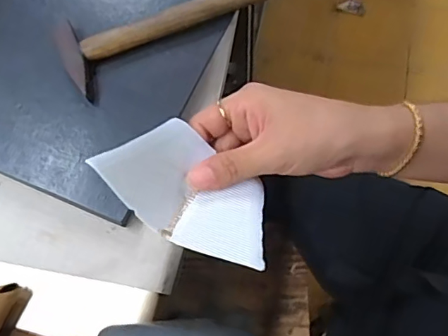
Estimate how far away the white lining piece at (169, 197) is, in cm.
29.8
